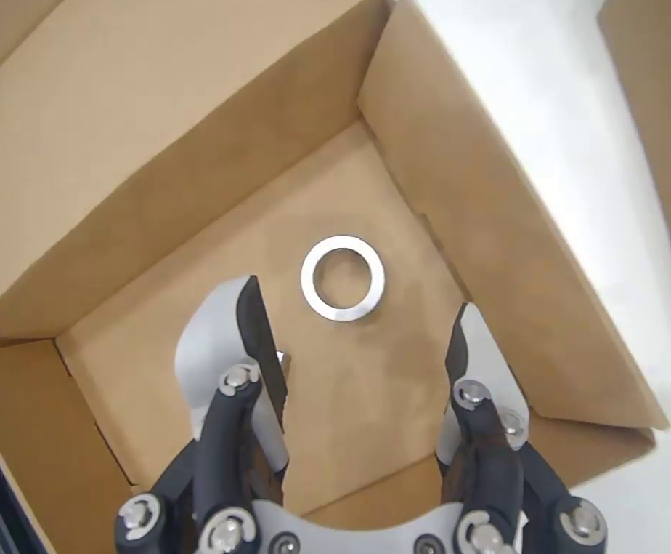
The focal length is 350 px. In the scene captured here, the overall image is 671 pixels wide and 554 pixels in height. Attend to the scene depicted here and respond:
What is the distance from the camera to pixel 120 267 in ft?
0.75

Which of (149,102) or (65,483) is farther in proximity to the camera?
(65,483)

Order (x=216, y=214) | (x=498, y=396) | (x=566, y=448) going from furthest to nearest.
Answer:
(x=216, y=214)
(x=566, y=448)
(x=498, y=396)

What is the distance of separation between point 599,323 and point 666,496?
0.491 ft

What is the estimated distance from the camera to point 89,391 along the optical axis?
10.14 inches

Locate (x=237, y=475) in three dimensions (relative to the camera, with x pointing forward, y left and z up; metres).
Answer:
(0.069, 0.021, -0.041)

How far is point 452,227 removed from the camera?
0.597 ft

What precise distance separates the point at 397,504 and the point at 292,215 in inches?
7.19

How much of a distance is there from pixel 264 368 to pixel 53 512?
8.57 inches

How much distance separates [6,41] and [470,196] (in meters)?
0.33

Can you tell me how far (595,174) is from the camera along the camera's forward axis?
0.18m

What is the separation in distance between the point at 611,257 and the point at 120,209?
26.4 cm

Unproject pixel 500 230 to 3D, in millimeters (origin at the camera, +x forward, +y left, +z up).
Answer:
(153, -73, 20)

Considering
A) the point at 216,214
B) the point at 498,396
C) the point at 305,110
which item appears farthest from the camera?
the point at 216,214

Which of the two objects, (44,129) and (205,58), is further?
(44,129)

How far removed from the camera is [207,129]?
16.9 centimetres

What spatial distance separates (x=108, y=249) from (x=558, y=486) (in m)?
0.24

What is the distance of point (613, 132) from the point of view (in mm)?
181

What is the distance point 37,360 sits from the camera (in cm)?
24.1

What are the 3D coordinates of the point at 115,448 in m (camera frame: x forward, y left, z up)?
(0.253, 0.170, -0.131)

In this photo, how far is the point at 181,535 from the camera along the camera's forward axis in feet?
0.23

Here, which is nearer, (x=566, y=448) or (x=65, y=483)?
(x=566, y=448)

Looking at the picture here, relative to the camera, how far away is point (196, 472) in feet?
0.24
